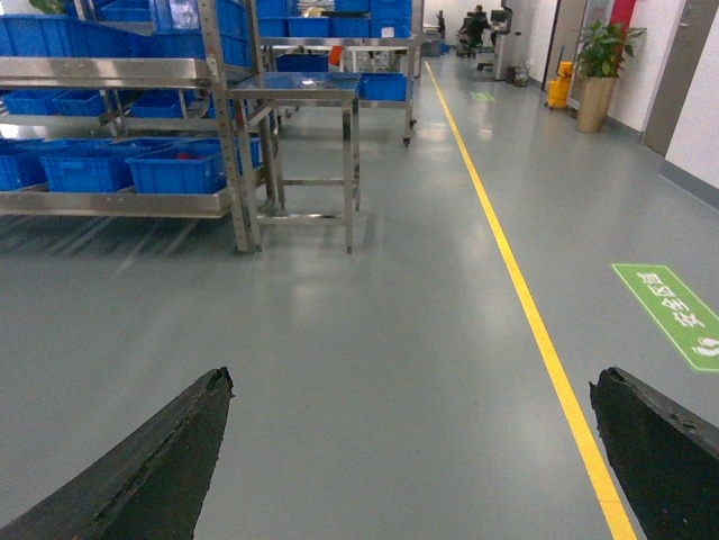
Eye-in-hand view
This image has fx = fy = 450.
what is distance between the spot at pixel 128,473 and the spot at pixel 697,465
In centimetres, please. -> Around 9 centimetres.
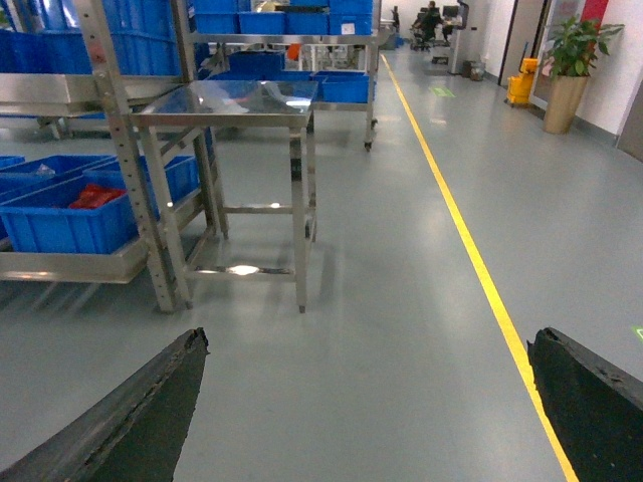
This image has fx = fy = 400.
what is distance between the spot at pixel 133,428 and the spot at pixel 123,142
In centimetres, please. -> Around 134 centimetres.
